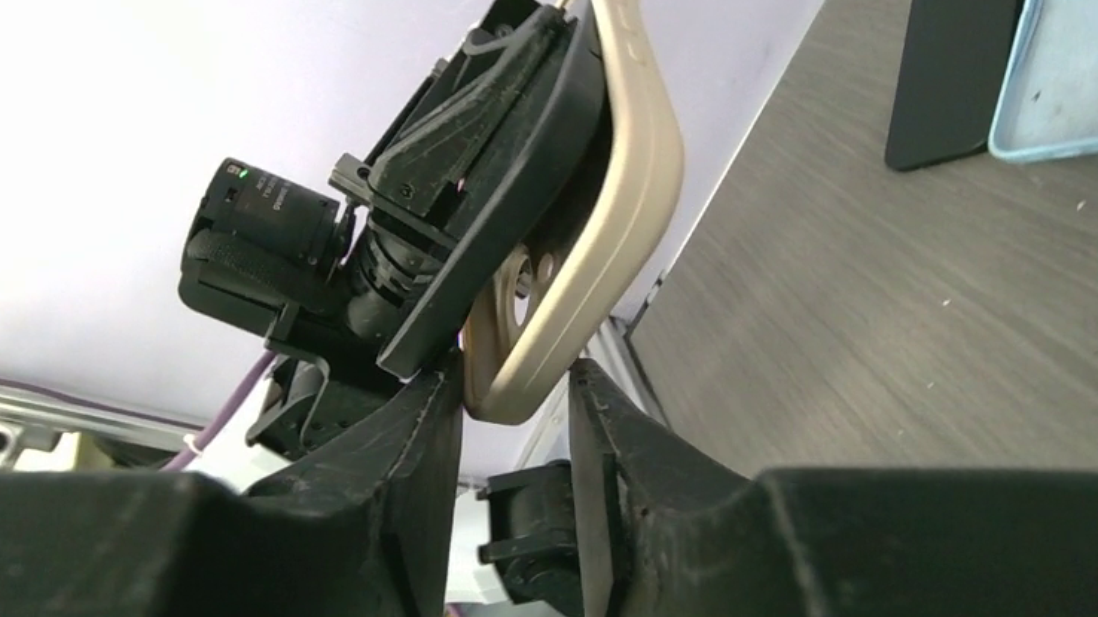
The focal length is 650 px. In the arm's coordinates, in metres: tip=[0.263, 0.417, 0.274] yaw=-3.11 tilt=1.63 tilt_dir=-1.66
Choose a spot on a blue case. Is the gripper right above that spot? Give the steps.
Blue case: pixel (1074, 110)
Where the gripper would land: right of the image
Offset right in the image ~ 0.093 m (measured in the arm's xy plane; from this camera angle, the point appears left of the landing spot)
Offset up in the image ~ 0.187 m
Image right, in the arm's axes = (cos(yaw), sin(yaw)) = (cos(-3.11), sin(-3.11)) = (-1.000, -0.032)
Image up, in the arm's axes = (-sin(yaw), cos(yaw)) = (0.032, -1.000)
Move = offset right * image right + offset up * image up = 0.093 * (-1.000, -0.032) + 0.187 * (0.032, -1.000) = (-0.087, -0.190) m
Goal = tip + move = (0.263, 0.417) + (-0.087, -0.190) = (0.176, 0.227) m
Distance to move = sqrt((-0.087)**2 + (-0.190)**2) = 0.209 m
Lined up (within 0.02 m)? 0.209 >= 0.02, so no
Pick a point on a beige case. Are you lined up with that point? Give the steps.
Beige case: pixel (518, 356)
Where the gripper would land: right of the image
Offset right in the image ~ 0.022 m (measured in the arm's xy plane; from this camera angle, the point appears left of the landing spot)
Offset up in the image ~ -0.018 m
Image right, in the arm's axes = (cos(yaw), sin(yaw)) = (cos(-3.11), sin(-3.11)) = (-1.000, -0.032)
Image up, in the arm's axes = (-sin(yaw), cos(yaw)) = (0.032, -1.000)
Move = offset right * image right + offset up * image up = 0.022 * (-1.000, -0.032) + (-0.018) * (0.032, -1.000) = (-0.023, 0.017) m
Goal = tip + move = (0.263, 0.417) + (-0.023, 0.017) = (0.240, 0.434) m
Distance to move = sqrt((-0.023)**2 + 0.017**2) = 0.029 m
Lined up (within 0.02 m)? 0.029 >= 0.02, so no
